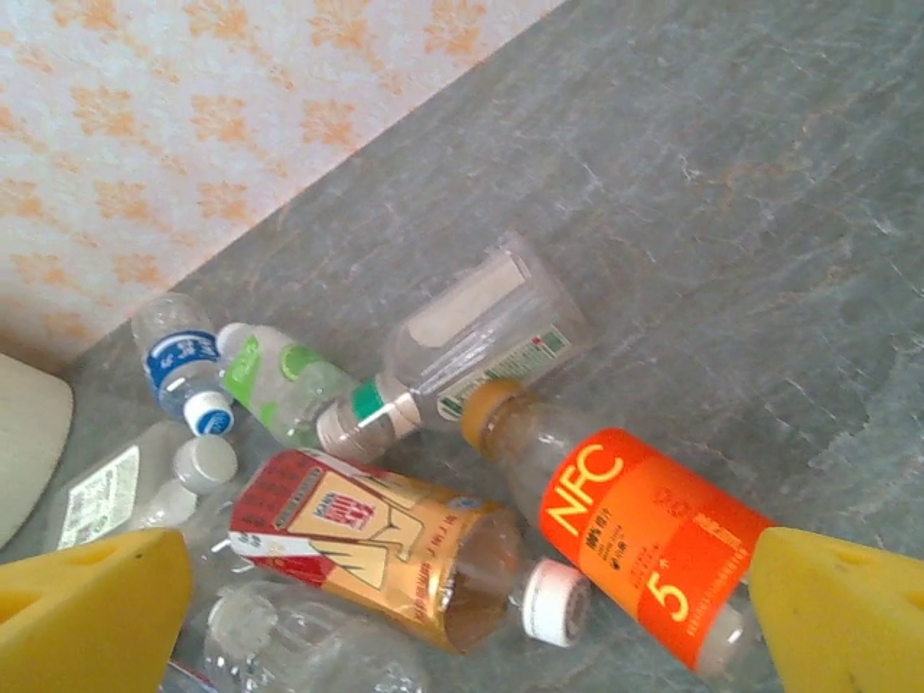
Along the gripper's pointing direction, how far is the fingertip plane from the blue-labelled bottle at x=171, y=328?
35.2 centimetres.
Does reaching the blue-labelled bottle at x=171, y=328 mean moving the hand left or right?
Left.
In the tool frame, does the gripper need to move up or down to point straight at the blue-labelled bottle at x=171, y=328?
Down.
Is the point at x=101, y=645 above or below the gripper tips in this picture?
Below.
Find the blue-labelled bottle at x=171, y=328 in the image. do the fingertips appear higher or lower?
Lower.
